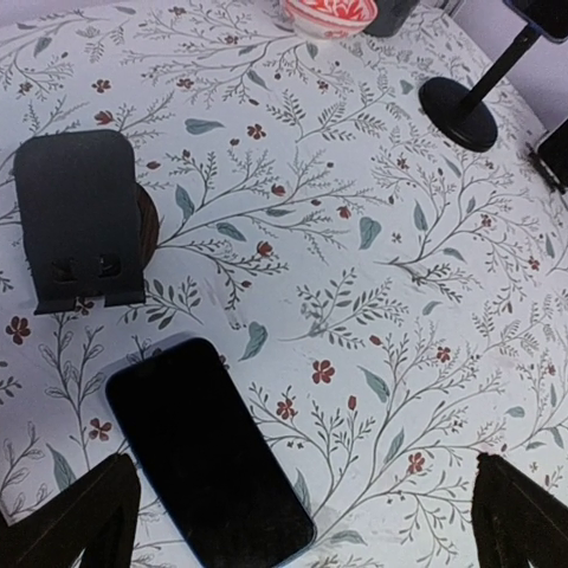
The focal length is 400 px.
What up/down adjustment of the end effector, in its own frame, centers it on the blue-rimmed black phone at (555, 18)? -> up 18.2cm
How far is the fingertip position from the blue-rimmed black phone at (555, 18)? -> 38.6cm
